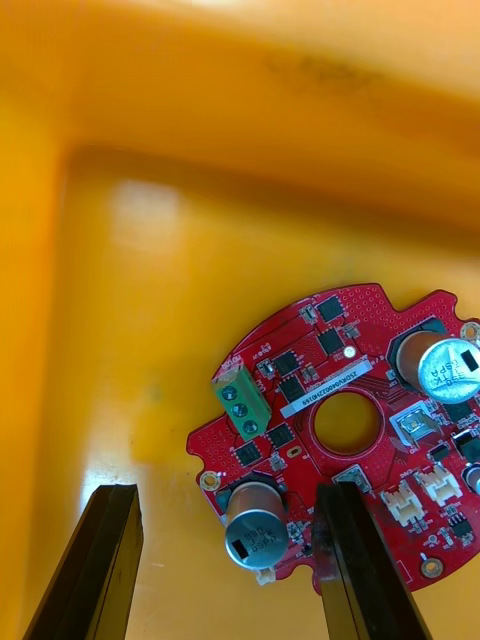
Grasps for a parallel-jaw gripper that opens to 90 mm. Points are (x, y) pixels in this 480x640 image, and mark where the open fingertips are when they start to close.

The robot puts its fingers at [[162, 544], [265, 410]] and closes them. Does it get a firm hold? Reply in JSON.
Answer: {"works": false, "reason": "slips"}

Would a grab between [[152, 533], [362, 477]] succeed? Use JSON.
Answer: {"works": true}

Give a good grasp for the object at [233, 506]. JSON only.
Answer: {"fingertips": [[188, 509], [325, 511]]}

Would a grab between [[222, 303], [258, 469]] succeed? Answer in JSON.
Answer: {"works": false, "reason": "blocked"}

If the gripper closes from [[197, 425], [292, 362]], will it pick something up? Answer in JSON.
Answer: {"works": true}

